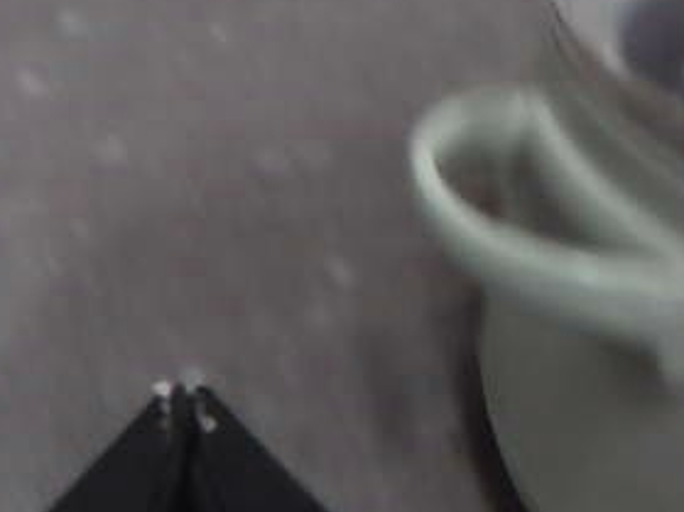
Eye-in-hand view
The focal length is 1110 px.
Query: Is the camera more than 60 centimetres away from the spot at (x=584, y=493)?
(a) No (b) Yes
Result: a
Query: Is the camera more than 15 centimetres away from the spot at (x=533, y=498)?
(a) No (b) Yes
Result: b
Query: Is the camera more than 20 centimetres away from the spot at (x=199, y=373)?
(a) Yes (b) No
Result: a
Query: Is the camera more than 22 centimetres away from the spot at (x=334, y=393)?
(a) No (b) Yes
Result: b
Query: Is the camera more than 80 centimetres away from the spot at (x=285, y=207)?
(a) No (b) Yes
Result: a
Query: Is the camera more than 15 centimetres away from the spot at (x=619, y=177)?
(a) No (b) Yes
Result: b
